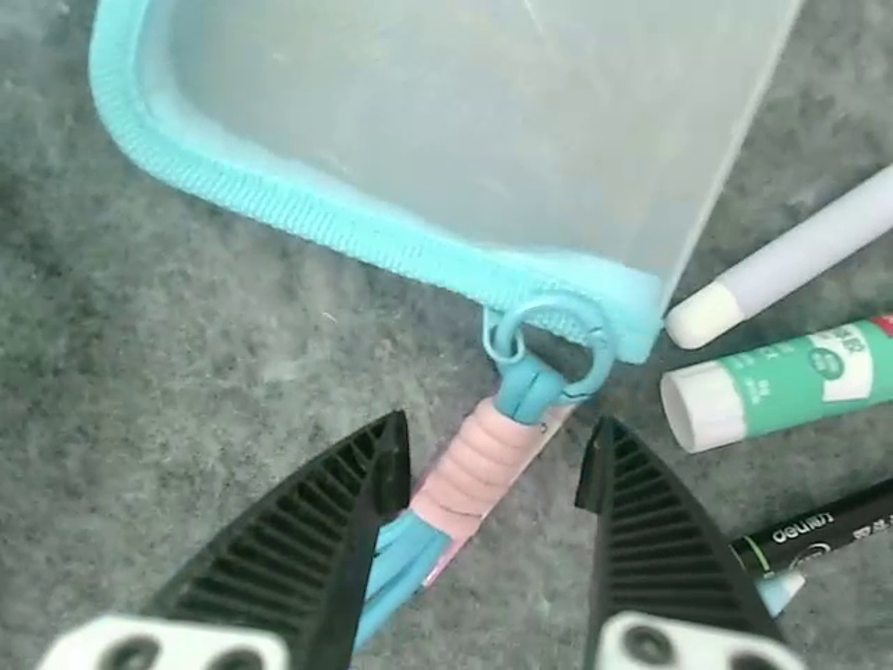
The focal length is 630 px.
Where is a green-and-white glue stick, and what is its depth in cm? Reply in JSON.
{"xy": [782, 384], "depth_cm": 14.2}
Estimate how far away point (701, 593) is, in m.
0.09
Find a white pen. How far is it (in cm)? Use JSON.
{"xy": [796, 257], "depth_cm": 14.5}
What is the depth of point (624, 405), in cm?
15.9
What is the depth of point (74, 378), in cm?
15.8
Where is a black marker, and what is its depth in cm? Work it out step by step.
Location: (823, 531)
Edge pixels: (811, 511), (828, 553)
Size in the image = sqrt((828 - 811)^2 + (553 - 511)^2) = 45 px
Actual size ≈ 1.1 cm
Depth = focal length * actual size / size in the image = 630 * 1.1 / 45 = 15.4 cm
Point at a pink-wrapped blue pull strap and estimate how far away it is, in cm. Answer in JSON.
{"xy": [482, 468], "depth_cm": 13.5}
